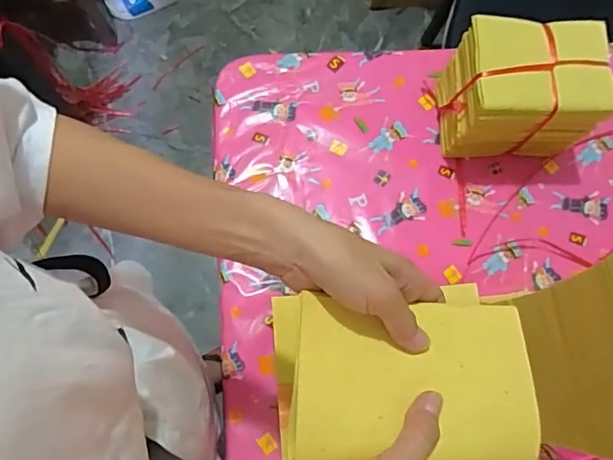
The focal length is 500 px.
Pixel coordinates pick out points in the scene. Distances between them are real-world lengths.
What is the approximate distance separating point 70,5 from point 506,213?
136.9cm

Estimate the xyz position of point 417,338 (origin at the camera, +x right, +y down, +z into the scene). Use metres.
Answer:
(0.072, 0.071, 0.331)

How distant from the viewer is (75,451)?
257 mm

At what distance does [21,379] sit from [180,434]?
239 millimetres

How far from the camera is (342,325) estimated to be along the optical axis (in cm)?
32.7

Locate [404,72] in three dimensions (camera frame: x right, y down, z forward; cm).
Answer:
(13.9, -22.3, 72.2)

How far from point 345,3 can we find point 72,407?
152.2cm

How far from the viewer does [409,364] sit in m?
0.33

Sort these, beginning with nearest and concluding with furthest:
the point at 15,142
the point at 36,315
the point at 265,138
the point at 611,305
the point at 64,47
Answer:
1. the point at 36,315
2. the point at 15,142
3. the point at 611,305
4. the point at 265,138
5. the point at 64,47

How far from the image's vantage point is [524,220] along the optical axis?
0.68 m

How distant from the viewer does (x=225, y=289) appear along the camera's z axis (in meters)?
0.62

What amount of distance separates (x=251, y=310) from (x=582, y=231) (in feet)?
1.49

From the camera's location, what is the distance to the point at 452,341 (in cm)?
34.6

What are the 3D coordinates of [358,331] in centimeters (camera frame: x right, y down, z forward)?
(3.4, 6.7, 33.1)

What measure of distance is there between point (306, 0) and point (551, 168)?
1.14 metres

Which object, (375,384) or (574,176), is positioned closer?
(375,384)

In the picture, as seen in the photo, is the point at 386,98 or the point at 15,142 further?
the point at 386,98

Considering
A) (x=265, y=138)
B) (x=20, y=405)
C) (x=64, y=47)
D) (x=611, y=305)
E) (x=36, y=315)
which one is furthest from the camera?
(x=64, y=47)

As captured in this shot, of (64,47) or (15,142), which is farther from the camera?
(64,47)

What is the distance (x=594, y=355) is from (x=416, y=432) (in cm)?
23.7

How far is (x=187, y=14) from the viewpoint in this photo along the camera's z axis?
155.0cm

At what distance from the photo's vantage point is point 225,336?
2.006 feet

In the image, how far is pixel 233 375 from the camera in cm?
60.0
